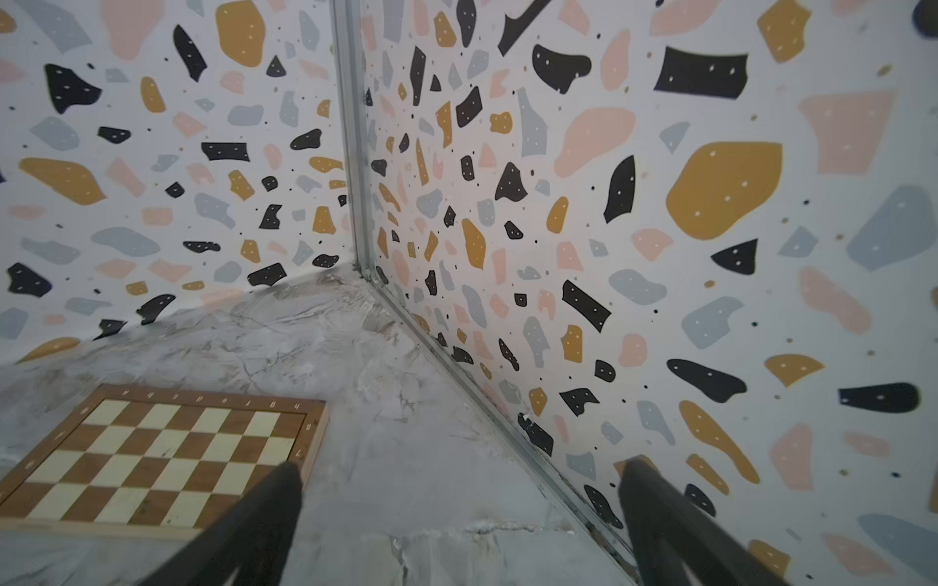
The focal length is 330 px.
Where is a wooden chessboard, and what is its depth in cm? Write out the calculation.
Pixel: (151, 458)
Endpoints: (158, 537), (167, 389)
Size in pixels = √((167 − 158)² + (537 − 389)²) = 148 px
Real size ≈ 14.1 cm
Depth = focal length × real size ÷ size in pixels = 330 × 14.1 ÷ 148 = 31.4 cm
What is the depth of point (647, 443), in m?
0.299
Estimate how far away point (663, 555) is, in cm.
8.1
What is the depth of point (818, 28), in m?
0.161
